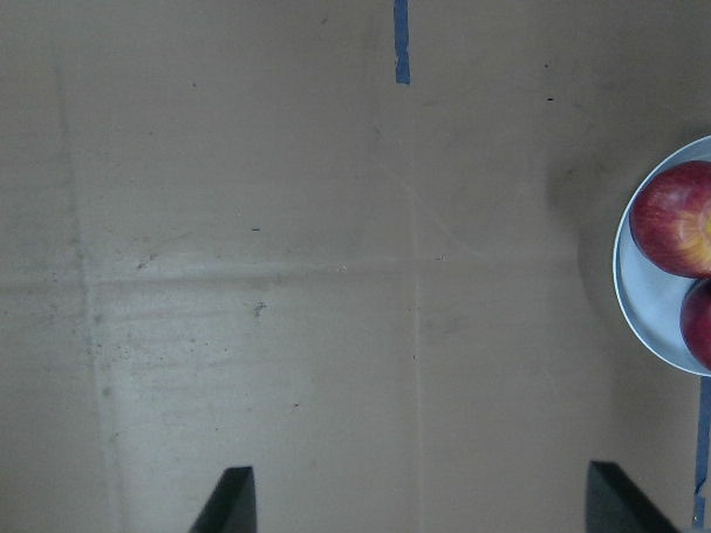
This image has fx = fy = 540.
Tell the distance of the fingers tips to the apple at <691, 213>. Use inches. 11.1
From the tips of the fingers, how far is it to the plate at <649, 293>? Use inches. 12.9
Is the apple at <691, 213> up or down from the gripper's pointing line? up
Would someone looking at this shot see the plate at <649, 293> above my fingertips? yes
